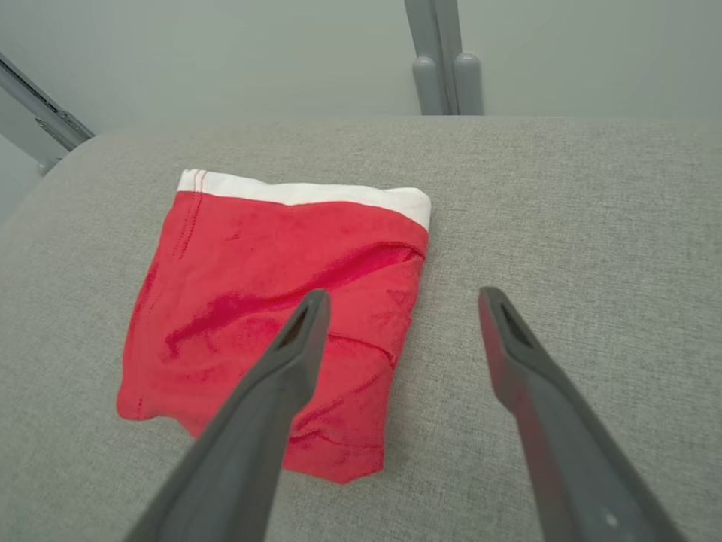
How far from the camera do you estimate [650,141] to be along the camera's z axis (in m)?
0.237

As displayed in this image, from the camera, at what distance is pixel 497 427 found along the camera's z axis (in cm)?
17.6

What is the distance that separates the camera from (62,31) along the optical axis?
77.8cm

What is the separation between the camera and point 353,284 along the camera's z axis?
0.212 meters

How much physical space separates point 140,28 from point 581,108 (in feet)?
2.648

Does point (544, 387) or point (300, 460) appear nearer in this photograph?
point (544, 387)

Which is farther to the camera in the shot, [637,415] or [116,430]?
[116,430]

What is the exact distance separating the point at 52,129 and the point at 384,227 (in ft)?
4.033

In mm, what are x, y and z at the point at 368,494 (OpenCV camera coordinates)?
(4, 110, 182)

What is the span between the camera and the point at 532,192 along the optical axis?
0.240 meters

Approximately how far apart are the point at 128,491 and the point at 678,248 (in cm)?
35.0

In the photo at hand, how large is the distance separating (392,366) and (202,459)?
0.440ft

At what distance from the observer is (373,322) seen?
19.2cm

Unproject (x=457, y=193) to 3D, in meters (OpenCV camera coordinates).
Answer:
(0.069, -0.055, 0.259)

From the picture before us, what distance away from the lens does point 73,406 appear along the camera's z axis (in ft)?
0.910

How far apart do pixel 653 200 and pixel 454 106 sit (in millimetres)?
491

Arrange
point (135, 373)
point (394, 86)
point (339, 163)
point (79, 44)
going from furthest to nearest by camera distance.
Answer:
point (79, 44) > point (394, 86) > point (339, 163) > point (135, 373)

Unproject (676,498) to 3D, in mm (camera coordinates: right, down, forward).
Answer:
(131, 95, 140)

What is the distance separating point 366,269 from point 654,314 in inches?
6.03

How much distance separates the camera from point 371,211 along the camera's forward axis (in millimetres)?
225

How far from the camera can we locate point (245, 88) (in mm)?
761

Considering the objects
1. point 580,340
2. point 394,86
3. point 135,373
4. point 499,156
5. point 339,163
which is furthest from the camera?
point 394,86

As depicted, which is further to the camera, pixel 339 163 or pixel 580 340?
pixel 339 163
